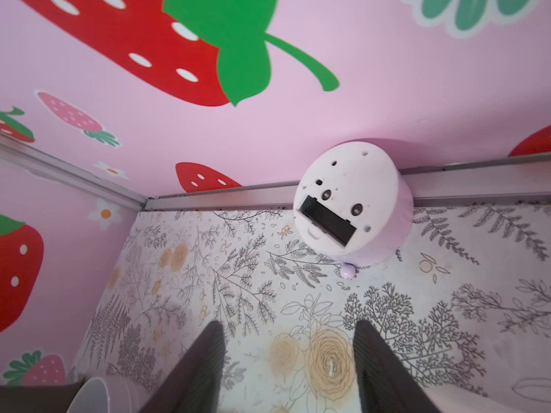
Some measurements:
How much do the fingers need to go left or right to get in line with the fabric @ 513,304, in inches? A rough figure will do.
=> 5 inches to the right or so.
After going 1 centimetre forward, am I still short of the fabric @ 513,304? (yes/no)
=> Yes.
